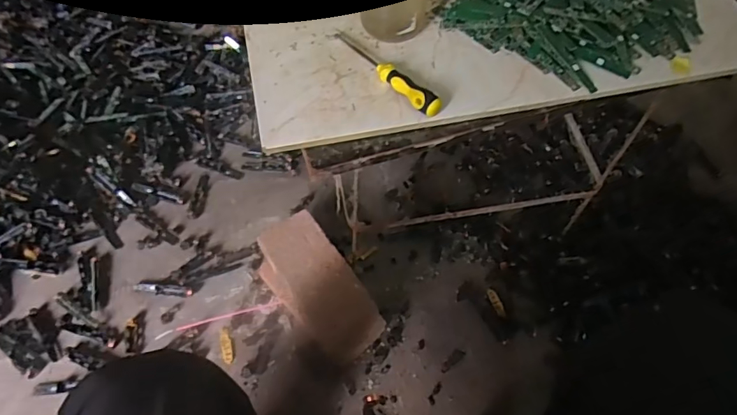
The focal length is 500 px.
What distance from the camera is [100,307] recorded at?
2.670 ft

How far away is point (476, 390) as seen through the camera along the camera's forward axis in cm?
77.1

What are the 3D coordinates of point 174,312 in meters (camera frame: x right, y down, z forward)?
(-0.322, 0.174, 0.823)

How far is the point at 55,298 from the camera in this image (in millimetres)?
811

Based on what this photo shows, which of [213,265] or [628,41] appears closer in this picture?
[628,41]

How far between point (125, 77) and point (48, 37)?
0.743 feet

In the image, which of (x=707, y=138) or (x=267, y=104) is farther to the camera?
(x=707, y=138)

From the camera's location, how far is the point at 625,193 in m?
0.88

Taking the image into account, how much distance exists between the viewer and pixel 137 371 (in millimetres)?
351

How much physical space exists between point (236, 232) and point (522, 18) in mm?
604

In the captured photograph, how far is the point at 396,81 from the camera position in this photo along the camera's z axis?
501 millimetres

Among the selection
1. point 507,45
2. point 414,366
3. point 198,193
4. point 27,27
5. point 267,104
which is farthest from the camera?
point 27,27

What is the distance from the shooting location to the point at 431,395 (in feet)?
2.52

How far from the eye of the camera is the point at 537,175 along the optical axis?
965mm

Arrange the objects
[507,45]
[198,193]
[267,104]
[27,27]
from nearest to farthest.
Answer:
[267,104] < [507,45] < [198,193] < [27,27]

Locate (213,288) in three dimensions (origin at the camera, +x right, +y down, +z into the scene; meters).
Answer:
(-0.265, 0.139, 0.850)

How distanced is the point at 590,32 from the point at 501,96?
0.410 feet

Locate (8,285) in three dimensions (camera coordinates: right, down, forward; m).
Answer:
(-0.590, 0.128, 0.813)

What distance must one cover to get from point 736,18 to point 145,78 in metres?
0.99

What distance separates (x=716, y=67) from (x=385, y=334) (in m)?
0.57

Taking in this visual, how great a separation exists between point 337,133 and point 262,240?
37.6cm

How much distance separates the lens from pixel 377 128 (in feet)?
1.60

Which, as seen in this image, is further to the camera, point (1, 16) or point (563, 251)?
point (1, 16)
